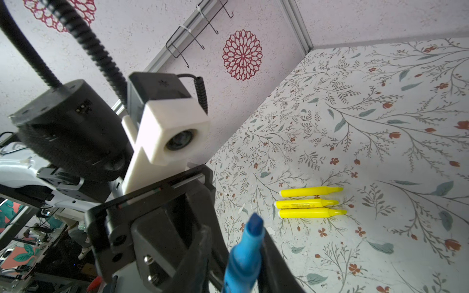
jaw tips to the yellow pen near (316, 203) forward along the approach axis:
16.9 cm
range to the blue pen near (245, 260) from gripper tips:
2.3 cm
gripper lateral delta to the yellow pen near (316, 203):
Right: 15.7 cm
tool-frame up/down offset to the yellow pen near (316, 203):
Down: 14.4 cm
